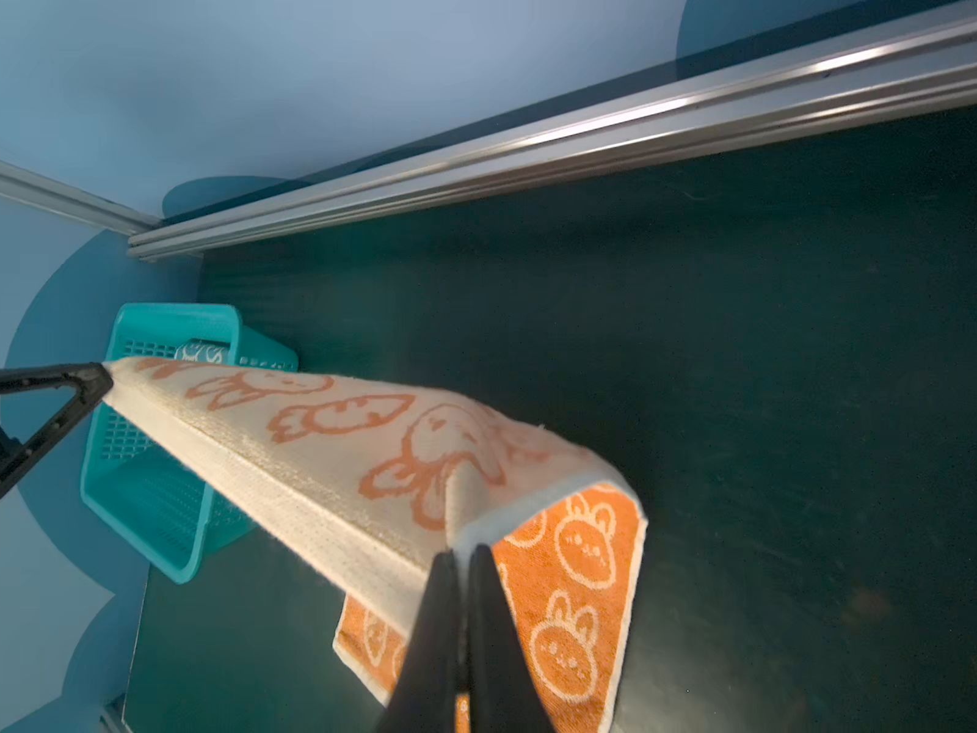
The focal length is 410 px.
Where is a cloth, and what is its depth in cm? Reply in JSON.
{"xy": [383, 474], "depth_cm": 12.6}
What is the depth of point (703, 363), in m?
0.278
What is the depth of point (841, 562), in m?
0.227
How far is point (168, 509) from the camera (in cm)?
53.3
